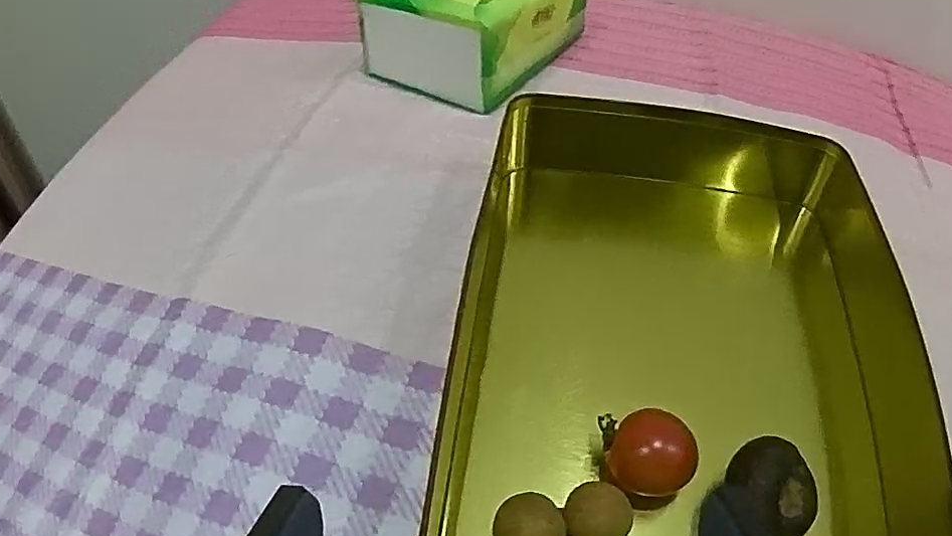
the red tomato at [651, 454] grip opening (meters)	0.032
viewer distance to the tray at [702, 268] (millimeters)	285
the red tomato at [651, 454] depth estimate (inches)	8.0
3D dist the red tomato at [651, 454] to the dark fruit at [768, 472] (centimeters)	4.1
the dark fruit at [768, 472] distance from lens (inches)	7.6
